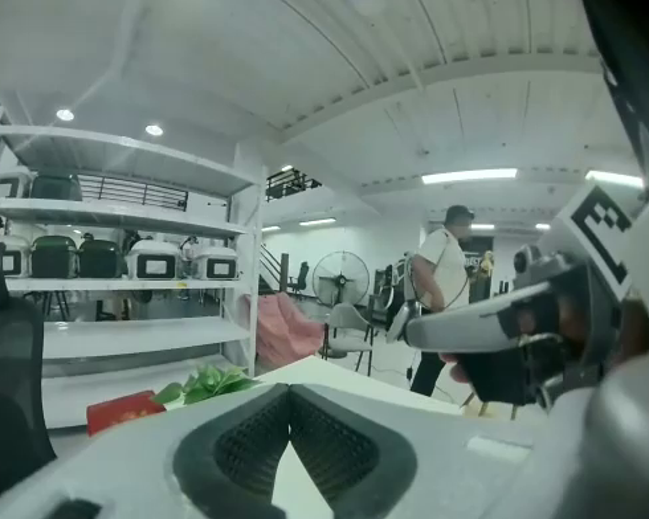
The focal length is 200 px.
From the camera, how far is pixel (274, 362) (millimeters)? 1628 millimeters.
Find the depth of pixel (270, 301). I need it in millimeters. 2156 millimeters.
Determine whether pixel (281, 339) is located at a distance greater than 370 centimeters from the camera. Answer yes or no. No.
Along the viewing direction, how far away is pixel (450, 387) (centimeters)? 196.3 centimeters.
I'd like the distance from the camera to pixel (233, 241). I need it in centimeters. 181.5 centimeters.
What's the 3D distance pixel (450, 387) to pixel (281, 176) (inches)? 250.4 inches.
